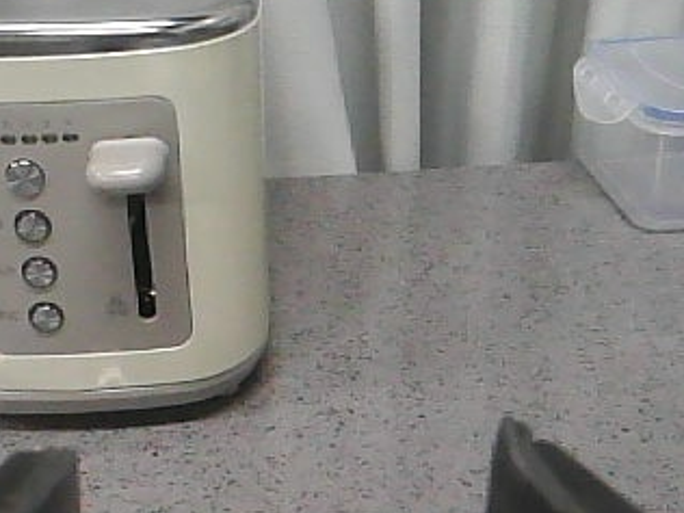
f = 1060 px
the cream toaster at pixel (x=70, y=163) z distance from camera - 388 mm
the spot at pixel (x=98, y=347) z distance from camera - 430 mm
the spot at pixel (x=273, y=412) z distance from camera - 470 mm
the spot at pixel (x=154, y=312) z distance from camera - 426 mm
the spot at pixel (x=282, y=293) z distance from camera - 558 mm
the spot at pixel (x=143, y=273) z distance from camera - 415 mm
